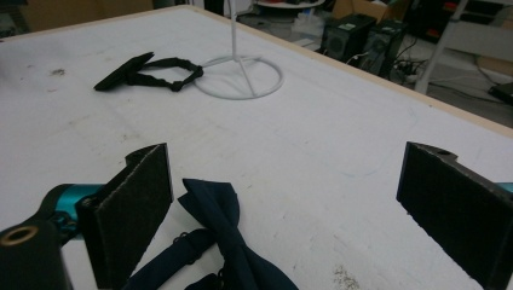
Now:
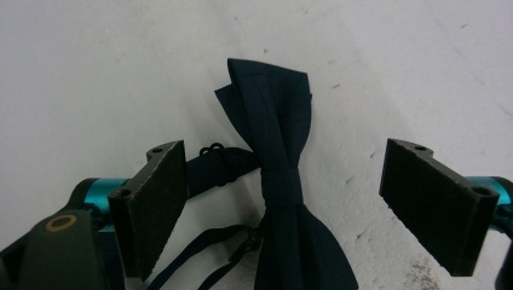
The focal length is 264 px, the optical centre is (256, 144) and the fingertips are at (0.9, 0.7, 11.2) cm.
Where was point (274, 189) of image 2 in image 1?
[226, 241]
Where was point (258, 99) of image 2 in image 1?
[203, 197]
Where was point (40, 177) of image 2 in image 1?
out of view
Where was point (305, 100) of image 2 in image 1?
[232, 195]
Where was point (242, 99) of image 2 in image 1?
[195, 197]
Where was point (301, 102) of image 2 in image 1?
[230, 196]
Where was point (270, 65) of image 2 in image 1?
[207, 182]
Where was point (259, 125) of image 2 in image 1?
[207, 211]
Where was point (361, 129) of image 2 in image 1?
[272, 204]
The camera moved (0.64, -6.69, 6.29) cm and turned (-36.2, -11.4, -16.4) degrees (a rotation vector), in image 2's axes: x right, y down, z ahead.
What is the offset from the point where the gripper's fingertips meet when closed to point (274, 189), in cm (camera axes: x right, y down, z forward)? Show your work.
Same point in image 1: (226, 241)
Lens distortion: small
With the camera's turn undone = (226, 241) rotated by (36.2, 11.4, 16.4) degrees = (279, 65)
Parallax in y = 65 − 189 = -124 px
Pixels from centre = 65 − 144 = -79 px
Depth = (focal length × move down − pixels from centre × move ahead) / parallax = (264 × (-6.69) − (-79) × 6.29) / (-124) = (-1766.16 − (-496.91)) / (-124) = -1269.25 / (-124) = 10.2 cm
Right of the camera = (x − centre x) × depth / focal length = (274 − 256) × 10.2 / 264 = 0.7 cm
Down from the camera = (y − centre y) × depth / focal length = (189 − 144) × 10.2 / 264 = 1.7 cm
Offset = (right, down, depth) − fingertips = (0.7, 1.7, 10.2) − (0.9, 0.7, 11.2) = (-0.2, 1.0, -1.0) cm
Between the fingers? yes
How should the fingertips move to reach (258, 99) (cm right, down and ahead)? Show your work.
Same point in image 1: (203, 197)
Lens distortion: small
With the camera's turn undone = (203, 197) rotated by (36.2, 11.4, 16.4) degrees = (267, 13)
Parallax in y = 13 − 99 = -86 px
Pixels from centre = 13 − 144 = -131 px
Depth = (focal length × move down − pixels from centre × move ahead) / parallax = (264 × (-6.69) − (-131) × 6.29) / (-86) = (-1766.16 − (-823.99)) / (-86) = -942.17 / (-86) = 11.0 cm
Right of the camera = (x − centre x) × depth / focal length = (258 − 256) × 11.0 / 264 = 0.1 cm
Down from the camera = (y − centre y) × depth / focal length = (99 − 144) × 11.0 / 264 = -1.9 cm
Offset = (right, down, depth) − fingertips = (0.1, -1.9, 11.0) − (0.9, 0.7, 11.2) = (-0.8, -2.6, -0.2) cm
Between the fingers? no
